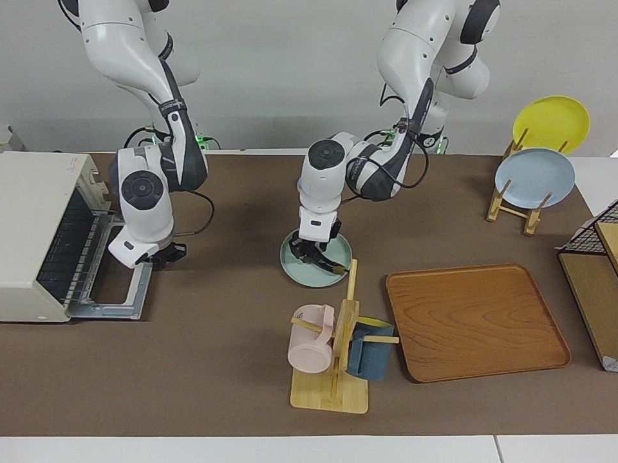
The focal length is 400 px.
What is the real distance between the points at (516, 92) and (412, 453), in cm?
169.7
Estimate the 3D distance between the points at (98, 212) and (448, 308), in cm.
91.3
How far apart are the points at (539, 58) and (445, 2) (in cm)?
125.3
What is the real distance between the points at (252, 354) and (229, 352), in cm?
5.1
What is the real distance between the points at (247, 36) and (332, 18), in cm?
33.6
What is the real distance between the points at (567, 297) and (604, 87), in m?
1.396
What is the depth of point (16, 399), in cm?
81.6
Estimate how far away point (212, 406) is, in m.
0.814
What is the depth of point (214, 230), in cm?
107.2
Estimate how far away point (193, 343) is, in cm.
89.1
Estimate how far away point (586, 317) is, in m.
0.935
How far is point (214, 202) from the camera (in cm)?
113.1
